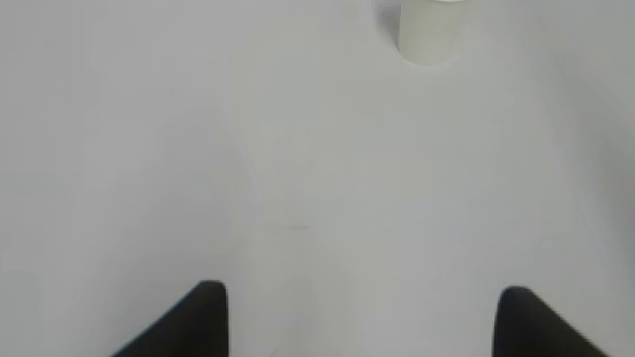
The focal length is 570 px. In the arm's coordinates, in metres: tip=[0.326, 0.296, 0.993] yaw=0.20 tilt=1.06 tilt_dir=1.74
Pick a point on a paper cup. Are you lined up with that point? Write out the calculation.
Paper cup: pixel (437, 6)
Spot straight below the gripper: below the picture
Gap right in the picture ≈ 0.071 m
Gap up in the picture ≈ 0.357 m
Picture right, in the arm's axes = (cos(yaw), sin(yaw)) = (cos(0.20), sin(0.20)) = (0.980, 0.199)
Picture up, in the arm's axes = (-sin(yaw), cos(yaw)) = (-0.199, 0.980)
Move = gap right × picture right + gap up × picture up = 0.071 × (0.980, 0.199) + 0.357 × (-0.199, 0.980) = (-0.001, 0.364) m
Target = tip + move = (0.326, 0.296) + (-0.001, 0.364) = (0.325, 0.660) m
Distance to move = √((-0.001)² + 0.364²) = 0.364 m
Lined up (within 0.02 m)? 0.364 ≥ 0.02, so no
